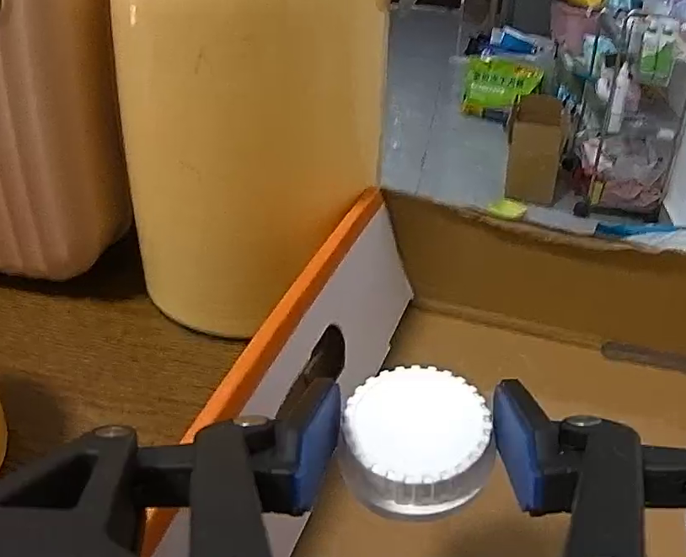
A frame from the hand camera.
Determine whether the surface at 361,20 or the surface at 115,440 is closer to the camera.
The surface at 115,440.
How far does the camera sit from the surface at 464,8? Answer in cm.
384.0 cm.
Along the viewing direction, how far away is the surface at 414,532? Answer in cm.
23.9 cm.
